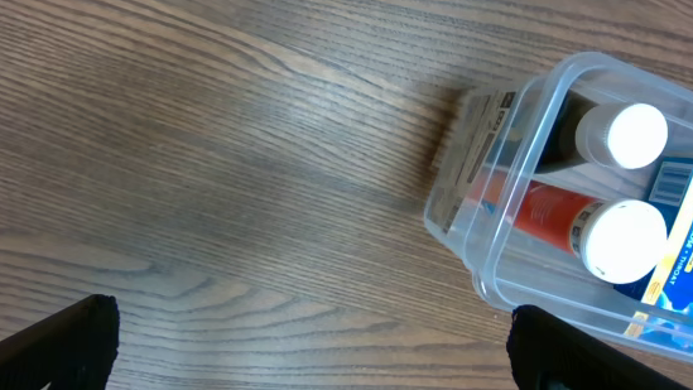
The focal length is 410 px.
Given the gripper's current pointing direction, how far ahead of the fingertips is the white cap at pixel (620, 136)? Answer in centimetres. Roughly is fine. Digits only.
10
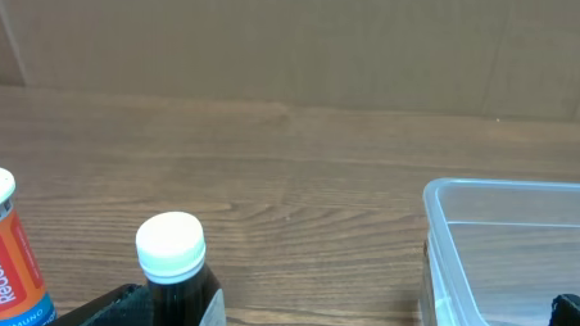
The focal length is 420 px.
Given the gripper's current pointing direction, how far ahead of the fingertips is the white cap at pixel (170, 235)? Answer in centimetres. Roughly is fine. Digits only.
9
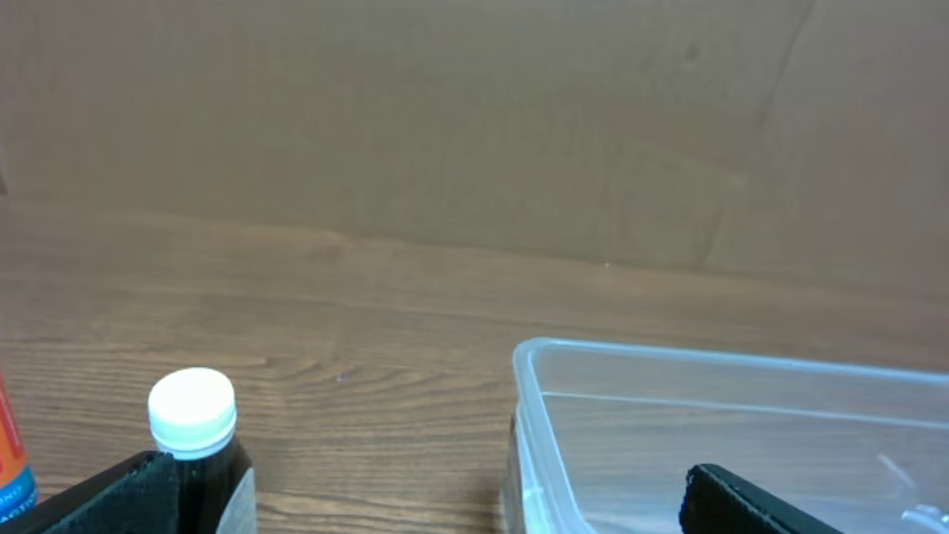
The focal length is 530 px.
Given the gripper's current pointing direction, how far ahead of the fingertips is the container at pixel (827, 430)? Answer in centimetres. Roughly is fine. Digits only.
17
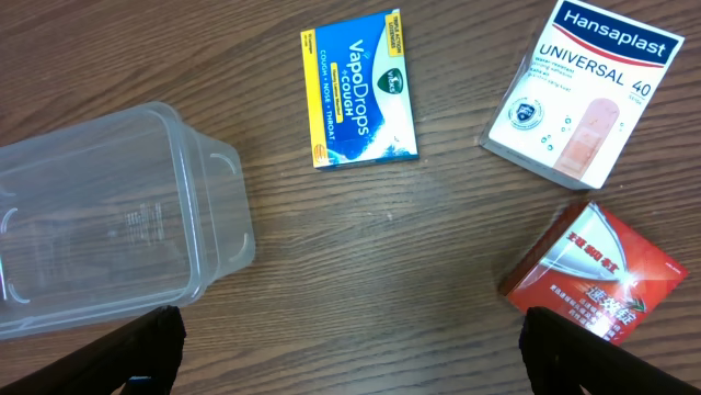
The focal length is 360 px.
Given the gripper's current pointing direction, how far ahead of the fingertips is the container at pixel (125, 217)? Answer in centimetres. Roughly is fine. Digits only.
23
